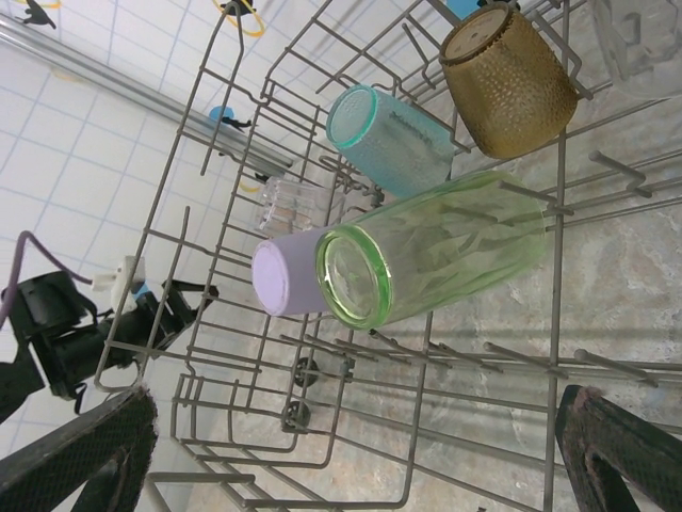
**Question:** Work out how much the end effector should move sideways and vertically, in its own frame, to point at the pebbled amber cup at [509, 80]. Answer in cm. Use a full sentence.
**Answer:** The alignment correction needed for the pebbled amber cup at [509, 80] in gripper coordinates is 9.5 cm to the right and 5.9 cm up.

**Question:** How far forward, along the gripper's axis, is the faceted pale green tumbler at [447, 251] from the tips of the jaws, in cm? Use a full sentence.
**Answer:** The remaining forward travel before the fingers are even with the faceted pale green tumbler at [447, 251] is 14.3 cm.

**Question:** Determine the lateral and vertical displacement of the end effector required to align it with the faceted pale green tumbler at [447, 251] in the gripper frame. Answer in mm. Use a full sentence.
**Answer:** Aligning the claw with the faceted pale green tumbler at [447, 251] in the gripper's own frame takes 54 mm to the right and 27 mm down.

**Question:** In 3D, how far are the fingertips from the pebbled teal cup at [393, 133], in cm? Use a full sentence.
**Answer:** The gap between the jaw tips and the pebbled teal cup at [393, 133] is about 27.0 cm.

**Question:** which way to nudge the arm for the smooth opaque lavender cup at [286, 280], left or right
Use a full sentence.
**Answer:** Relative to the end effector, the smooth opaque lavender cup at [286, 280] falls on the left.

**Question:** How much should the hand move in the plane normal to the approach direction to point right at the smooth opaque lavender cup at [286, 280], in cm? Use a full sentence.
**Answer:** The in-plane displacement from the gripper axis to the smooth opaque lavender cup at [286, 280] amounts to 4.8 cm to the left and 7.8 cm down.

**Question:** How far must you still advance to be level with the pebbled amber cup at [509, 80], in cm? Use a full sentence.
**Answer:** Along the tool axis, the pebbled amber cup at [509, 80] sits beyond the tool tip by 20.3 cm.

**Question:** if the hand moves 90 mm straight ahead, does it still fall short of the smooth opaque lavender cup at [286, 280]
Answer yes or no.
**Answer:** Yes.

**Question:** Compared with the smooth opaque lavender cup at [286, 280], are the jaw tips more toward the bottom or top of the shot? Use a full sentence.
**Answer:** The jaw tips are nearer the bottom of the shot than the smooth opaque lavender cup at [286, 280].

